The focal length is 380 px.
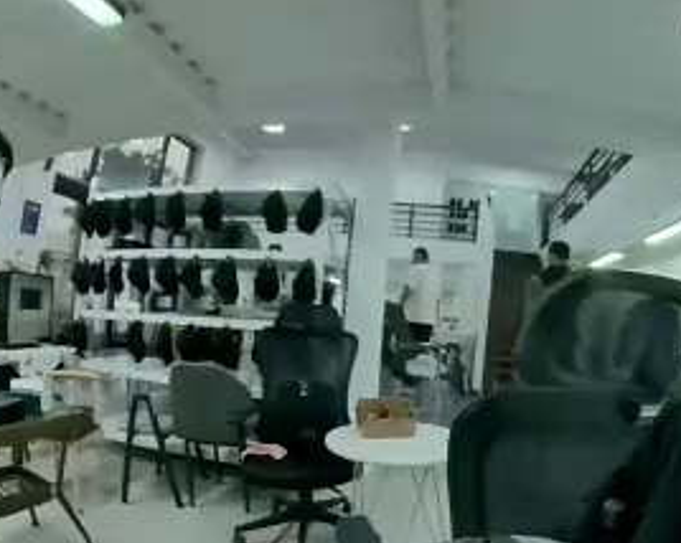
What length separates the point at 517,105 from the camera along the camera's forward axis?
2.89m

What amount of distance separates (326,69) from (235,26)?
773 mm

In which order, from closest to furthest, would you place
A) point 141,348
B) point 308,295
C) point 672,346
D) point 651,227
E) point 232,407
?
point 672,346
point 232,407
point 308,295
point 141,348
point 651,227

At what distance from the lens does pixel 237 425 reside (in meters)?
1.81

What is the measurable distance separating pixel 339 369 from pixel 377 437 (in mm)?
878

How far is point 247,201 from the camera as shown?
2.81m

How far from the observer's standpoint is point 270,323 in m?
2.58

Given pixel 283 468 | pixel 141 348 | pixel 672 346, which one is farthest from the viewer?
pixel 141 348

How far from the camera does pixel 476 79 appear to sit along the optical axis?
2864 mm

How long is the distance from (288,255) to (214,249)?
0.56 meters

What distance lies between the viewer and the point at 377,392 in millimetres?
2918

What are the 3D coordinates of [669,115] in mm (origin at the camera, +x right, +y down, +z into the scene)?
(2527, -1459, 2368)

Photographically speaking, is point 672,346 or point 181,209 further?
point 181,209

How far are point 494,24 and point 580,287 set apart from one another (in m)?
2.51

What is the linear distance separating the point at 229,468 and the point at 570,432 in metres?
2.75

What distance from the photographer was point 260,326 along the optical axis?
8.383 feet

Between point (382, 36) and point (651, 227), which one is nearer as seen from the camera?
point (382, 36)

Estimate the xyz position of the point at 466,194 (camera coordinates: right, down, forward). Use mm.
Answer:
(2019, -1353, 6303)

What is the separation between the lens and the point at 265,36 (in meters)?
2.86

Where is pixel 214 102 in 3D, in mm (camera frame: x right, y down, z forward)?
(-1191, -1522, 3667)

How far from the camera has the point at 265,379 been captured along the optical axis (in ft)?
6.97

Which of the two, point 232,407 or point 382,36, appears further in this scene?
point 382,36

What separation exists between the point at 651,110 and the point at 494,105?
1.32 m
